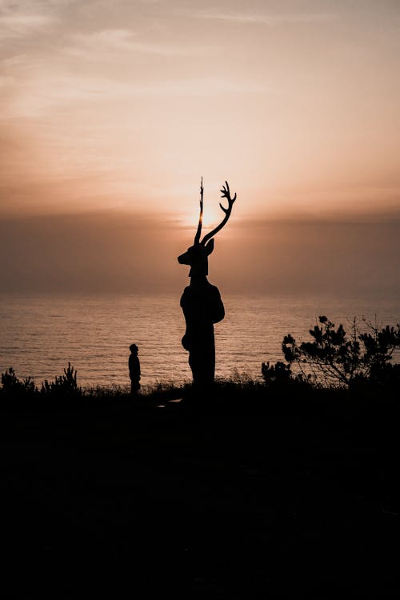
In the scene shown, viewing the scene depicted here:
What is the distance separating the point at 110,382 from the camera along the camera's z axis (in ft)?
242

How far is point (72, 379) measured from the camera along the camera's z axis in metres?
18.0

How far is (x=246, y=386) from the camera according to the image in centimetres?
1650

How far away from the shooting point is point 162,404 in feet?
51.2

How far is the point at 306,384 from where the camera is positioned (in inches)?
651

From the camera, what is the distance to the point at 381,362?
2194 cm

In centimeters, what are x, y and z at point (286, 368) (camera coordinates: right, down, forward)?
(288, 229, 2219)

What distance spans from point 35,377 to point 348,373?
59.9m

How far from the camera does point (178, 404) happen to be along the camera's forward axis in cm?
1546

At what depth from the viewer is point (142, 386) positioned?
2367cm

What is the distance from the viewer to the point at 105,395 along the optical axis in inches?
710

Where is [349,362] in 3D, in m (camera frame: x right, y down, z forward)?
(5.17, 2.15, 22.95)

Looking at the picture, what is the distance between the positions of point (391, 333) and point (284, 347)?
3651mm

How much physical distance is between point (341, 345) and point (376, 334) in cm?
125

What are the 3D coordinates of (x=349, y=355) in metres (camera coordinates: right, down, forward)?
(5.19, 1.93, 23.02)
